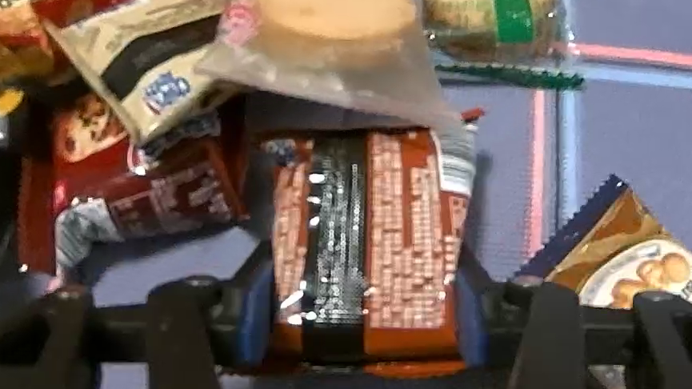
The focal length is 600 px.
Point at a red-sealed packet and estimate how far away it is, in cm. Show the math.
Position in the image: (371, 207)
Edges: (273, 249), (461, 242)
Span in pixels = √((461 - 273)² + (249 - 242)²) = 188 px
Physical span ≈ 4.1 cm
Depth = focal length · physical span / span in pixels = 600 · 4.1 / 188 = 13.1 cm
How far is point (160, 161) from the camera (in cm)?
16.5
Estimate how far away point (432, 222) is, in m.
0.13
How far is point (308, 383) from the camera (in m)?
0.15
